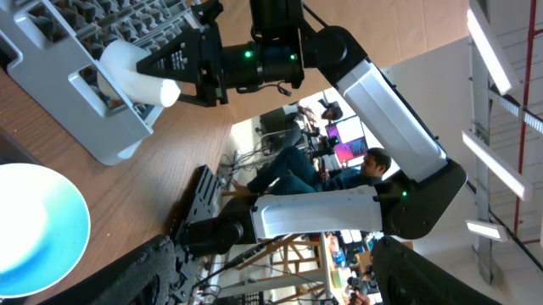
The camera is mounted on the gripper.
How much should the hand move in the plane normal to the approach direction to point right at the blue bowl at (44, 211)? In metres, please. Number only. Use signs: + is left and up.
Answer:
[0.252, -0.117]
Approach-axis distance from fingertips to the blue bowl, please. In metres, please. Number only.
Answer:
0.169
